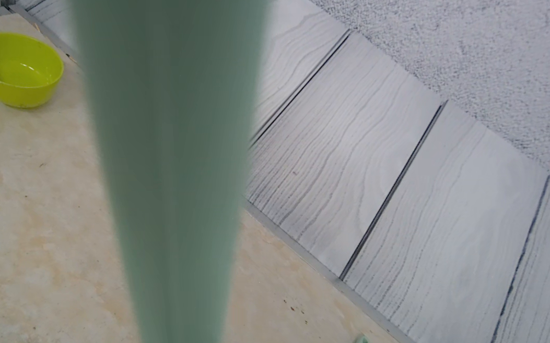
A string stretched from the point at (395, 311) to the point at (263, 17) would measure 53.0 cm.
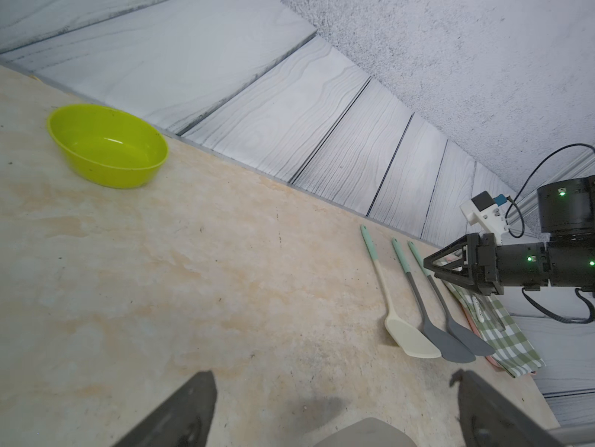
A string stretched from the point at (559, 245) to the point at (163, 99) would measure 59.3 cm.
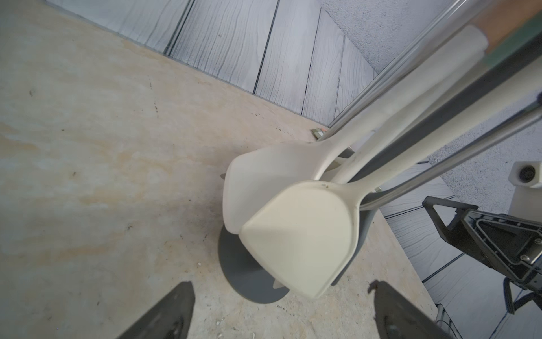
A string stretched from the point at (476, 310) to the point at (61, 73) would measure 103.6 cm.
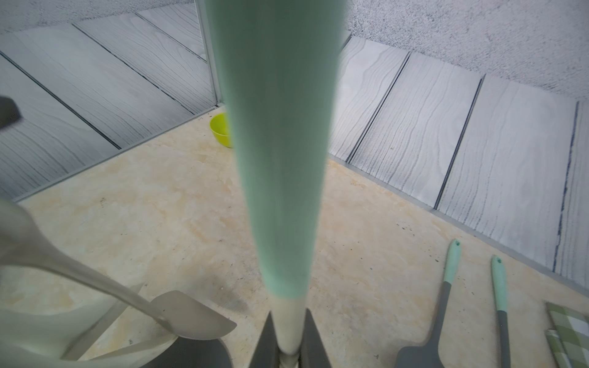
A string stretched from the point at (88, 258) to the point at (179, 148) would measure 28.6 cm.
